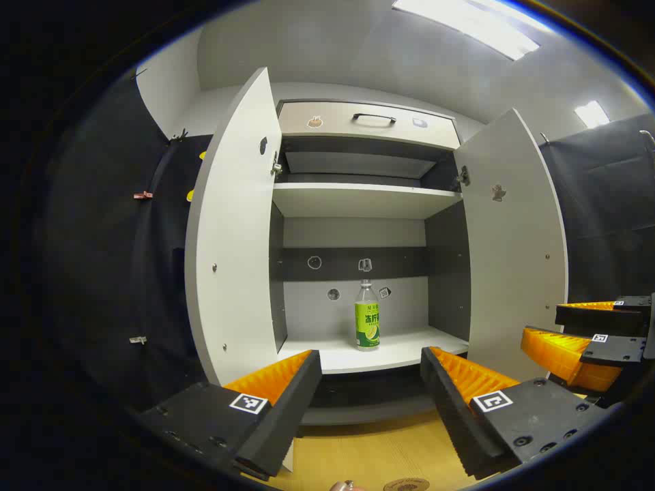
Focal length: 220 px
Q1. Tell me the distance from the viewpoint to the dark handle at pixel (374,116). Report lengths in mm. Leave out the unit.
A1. 494

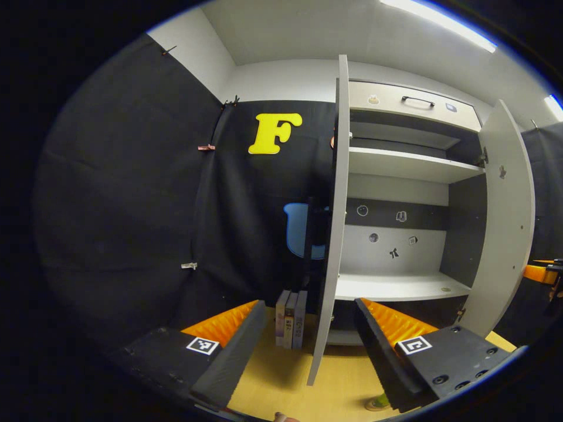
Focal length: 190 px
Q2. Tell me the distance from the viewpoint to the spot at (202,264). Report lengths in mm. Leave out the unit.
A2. 914

